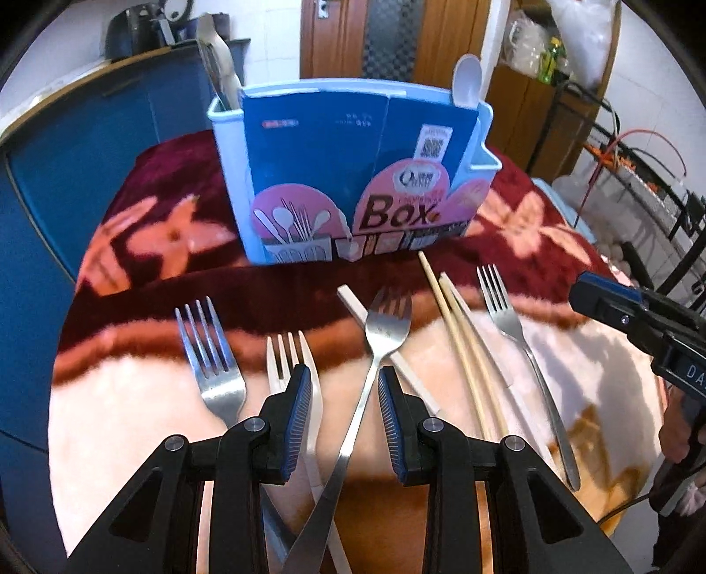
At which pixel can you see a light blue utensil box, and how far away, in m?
(353, 177), 0.129 m

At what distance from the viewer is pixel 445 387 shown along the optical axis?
0.446 feet

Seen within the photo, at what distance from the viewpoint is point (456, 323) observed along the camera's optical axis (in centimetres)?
16.1

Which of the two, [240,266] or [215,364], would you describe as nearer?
[215,364]

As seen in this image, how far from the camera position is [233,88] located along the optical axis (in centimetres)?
11.1

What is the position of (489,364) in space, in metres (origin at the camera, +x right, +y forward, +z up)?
(0.086, 0.146, -0.037)

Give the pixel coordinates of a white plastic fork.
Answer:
[287, 358]

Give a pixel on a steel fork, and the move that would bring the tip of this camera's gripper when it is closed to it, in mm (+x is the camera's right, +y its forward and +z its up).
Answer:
(380, 336), offset (17, 11, 17)

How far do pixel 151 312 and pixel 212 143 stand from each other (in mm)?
276

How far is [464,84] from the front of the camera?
0.140m

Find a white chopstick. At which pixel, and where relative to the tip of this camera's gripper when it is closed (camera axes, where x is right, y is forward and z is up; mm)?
(358, 309), offset (6, 22, 31)

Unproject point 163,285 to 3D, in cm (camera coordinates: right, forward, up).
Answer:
(-12.9, 16.0, 1.2)

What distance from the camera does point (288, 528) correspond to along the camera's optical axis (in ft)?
0.300

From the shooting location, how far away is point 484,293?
0.567 ft

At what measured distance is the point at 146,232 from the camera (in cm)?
19.1

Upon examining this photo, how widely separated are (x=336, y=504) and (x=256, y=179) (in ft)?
0.527

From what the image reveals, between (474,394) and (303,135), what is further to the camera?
(474,394)

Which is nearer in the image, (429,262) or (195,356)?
(195,356)

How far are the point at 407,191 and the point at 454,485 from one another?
0.466 feet

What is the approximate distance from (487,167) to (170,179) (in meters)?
0.314

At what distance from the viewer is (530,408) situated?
12.9 cm
